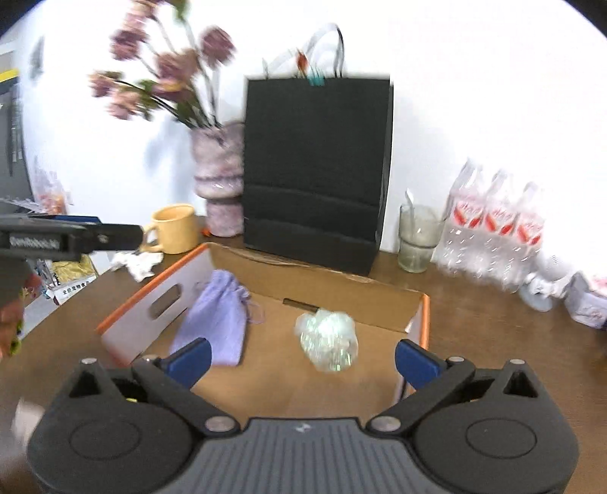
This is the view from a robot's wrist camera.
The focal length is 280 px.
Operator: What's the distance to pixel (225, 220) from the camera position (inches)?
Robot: Around 23.0in.
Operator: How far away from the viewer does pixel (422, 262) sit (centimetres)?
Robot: Around 49.1cm.
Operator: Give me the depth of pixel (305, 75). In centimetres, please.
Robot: Roughly 38.1cm from the viewpoint.
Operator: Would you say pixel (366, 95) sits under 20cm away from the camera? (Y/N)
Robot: N
